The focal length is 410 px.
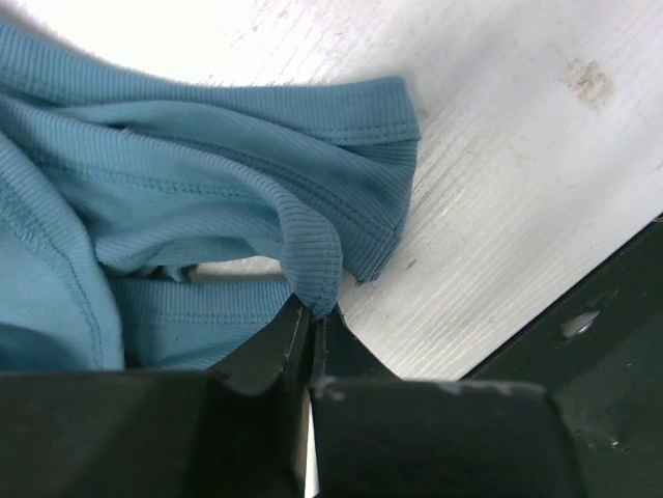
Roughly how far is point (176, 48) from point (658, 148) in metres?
0.17

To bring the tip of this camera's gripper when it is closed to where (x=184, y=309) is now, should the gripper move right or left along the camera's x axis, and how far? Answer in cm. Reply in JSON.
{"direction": "left", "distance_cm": 5.3}

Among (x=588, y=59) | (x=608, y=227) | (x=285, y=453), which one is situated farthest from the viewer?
(x=608, y=227)

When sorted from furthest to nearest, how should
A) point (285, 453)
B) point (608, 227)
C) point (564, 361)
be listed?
1. point (564, 361)
2. point (608, 227)
3. point (285, 453)

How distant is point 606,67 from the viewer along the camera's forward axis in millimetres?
131

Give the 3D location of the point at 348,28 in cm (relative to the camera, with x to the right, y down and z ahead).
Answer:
(0.6, -7.3, 13.1)

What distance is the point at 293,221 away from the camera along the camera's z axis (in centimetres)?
12.1

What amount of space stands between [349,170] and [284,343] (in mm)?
67

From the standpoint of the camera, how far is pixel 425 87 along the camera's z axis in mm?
137

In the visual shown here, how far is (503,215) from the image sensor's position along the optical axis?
153 millimetres

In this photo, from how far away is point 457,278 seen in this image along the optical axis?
16.4cm

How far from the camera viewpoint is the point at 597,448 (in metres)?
0.20

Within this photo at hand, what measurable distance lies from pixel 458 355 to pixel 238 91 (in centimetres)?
13.9

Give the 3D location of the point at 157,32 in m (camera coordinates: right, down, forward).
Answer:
(-0.057, -0.074, 0.135)

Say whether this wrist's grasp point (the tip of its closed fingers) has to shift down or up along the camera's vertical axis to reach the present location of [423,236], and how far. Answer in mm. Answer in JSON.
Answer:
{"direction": "up", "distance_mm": 24}

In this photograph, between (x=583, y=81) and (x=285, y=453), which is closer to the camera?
(x=285, y=453)

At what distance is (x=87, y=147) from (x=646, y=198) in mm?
196

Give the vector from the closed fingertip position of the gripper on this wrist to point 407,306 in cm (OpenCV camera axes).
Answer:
(3.8, 0.5, 2.2)

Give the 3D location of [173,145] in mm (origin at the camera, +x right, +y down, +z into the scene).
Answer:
(-49, -34, 128)

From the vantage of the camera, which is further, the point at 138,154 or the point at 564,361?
the point at 564,361

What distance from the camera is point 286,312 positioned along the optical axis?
11.8 centimetres

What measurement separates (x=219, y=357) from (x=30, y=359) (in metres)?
0.07

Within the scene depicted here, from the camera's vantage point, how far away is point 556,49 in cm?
13.0

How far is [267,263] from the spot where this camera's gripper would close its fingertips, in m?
0.03

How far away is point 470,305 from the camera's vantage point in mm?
169

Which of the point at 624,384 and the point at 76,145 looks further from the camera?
the point at 624,384

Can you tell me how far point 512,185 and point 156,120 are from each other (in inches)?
4.97
